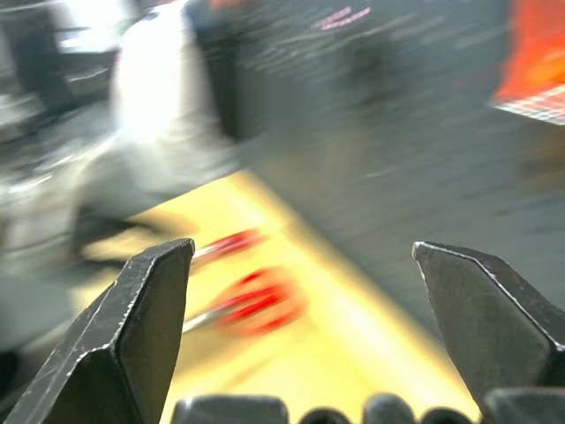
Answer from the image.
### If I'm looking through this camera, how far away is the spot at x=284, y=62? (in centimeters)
~43.1 cm

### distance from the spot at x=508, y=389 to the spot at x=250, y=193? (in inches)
~21.9 in

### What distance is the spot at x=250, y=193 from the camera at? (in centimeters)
~61.2 cm

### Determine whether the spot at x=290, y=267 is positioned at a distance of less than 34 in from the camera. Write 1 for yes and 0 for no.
1

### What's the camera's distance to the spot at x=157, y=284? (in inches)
~3.0 in

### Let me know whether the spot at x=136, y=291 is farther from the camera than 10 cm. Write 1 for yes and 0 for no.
0

